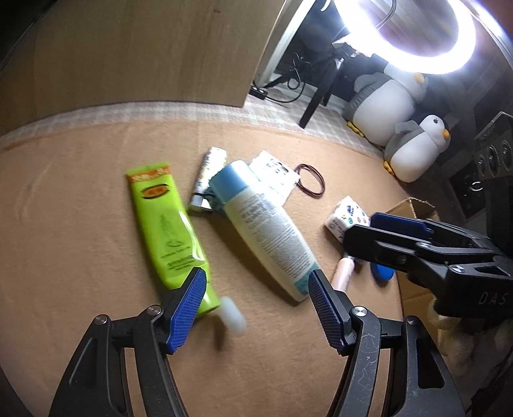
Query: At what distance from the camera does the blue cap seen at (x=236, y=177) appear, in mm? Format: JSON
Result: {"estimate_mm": 172}
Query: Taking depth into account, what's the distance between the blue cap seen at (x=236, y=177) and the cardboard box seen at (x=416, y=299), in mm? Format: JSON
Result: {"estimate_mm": 302}
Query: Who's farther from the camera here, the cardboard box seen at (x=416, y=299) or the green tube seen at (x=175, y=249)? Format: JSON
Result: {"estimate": "cardboard box"}
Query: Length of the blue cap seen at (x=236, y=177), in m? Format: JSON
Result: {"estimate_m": 0.040}
